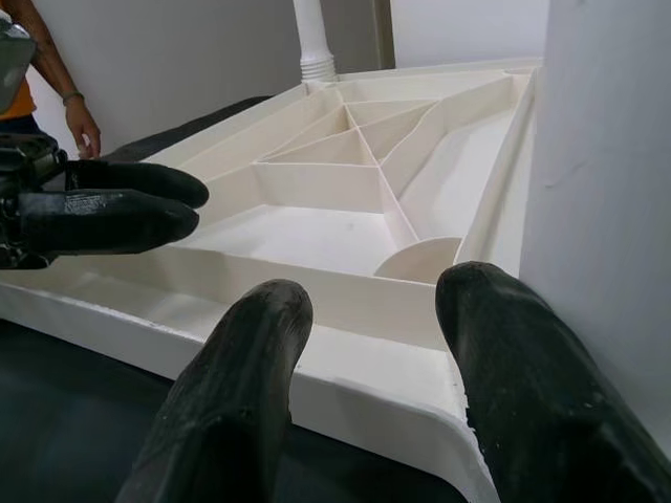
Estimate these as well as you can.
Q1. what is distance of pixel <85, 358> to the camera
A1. I'd estimate 207 millimeters.

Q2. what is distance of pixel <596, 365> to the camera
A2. I'd estimate 65 millimeters.

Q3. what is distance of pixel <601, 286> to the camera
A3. I'd estimate 68 millimeters.

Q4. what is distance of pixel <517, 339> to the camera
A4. I'd estimate 67 millimeters.

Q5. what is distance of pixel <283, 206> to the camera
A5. I'd estimate 290 millimeters.

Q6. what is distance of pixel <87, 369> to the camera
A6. I'd estimate 200 millimeters.

